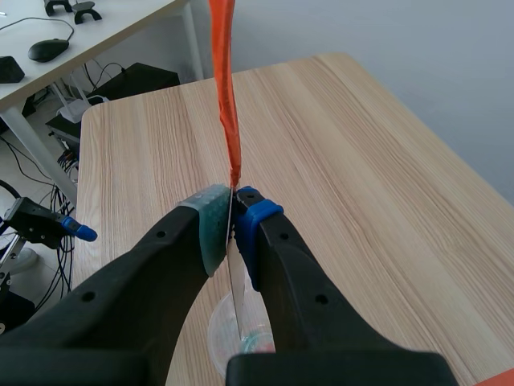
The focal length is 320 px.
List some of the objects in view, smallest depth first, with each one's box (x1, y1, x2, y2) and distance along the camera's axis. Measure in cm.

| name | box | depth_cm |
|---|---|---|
| black box | [0, 56, 25, 84] | 73.6 |
| black computer mouse | [28, 39, 69, 63] | 80.3 |
| white desk | [0, 0, 203, 205] | 94.6 |
| white power adapter | [59, 99, 91, 123] | 108.7 |

